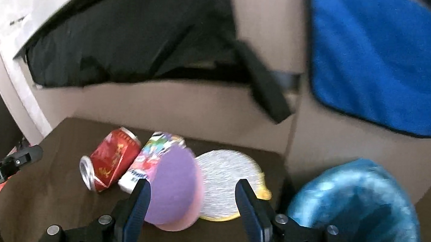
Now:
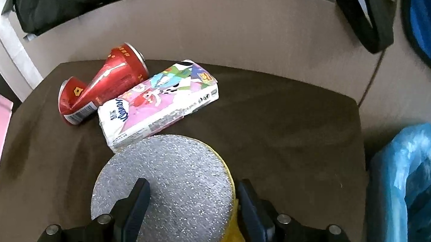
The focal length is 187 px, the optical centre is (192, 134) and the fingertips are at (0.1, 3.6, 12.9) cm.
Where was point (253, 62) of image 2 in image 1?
[203, 133]
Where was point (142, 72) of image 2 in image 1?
[138, 148]
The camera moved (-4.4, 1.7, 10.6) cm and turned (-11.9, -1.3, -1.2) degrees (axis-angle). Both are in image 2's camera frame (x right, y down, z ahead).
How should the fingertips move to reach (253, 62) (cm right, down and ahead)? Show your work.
In image 1: (203, 133)
Lens distortion: too large to triangulate
Depth by eye ≈ 19.0 cm
Right of the camera ≈ 6.8 cm
Down from the camera ≈ -8.1 cm
From the fingertips = (right, down, depth) - fingertips = (6.8, -8.1, 19.0) - (0.1, 3.6, 12.9) = (6.7, -11.7, 6.1) cm
Between the fingers? no
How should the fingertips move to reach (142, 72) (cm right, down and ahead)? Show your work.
In image 1: (138, 148)
Lens distortion: too large to triangulate
Depth by eye ≈ 17.4 cm
Right of the camera ≈ -5.0 cm
Down from the camera ≈ -6.1 cm
From the fingertips = (right, down, depth) - fingertips = (-5.0, -6.1, 17.4) - (0.1, 3.6, 12.9) = (-5.1, -9.7, 4.5) cm
Between the fingers? no
